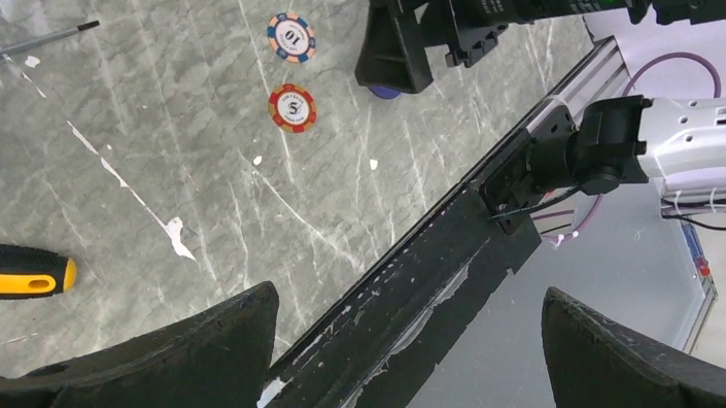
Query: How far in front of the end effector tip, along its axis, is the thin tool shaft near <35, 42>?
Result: 7.1 inches
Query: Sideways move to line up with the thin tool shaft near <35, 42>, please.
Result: left by 9.3 inches
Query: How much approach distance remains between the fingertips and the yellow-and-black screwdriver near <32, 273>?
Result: 2.3 inches
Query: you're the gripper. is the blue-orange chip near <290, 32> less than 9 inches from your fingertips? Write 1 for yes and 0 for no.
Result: 0
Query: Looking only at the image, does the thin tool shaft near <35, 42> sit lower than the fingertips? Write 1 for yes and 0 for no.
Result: 0
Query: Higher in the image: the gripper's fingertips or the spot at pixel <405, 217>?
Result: the spot at pixel <405, 217>
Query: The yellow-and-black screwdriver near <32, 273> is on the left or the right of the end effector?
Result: left
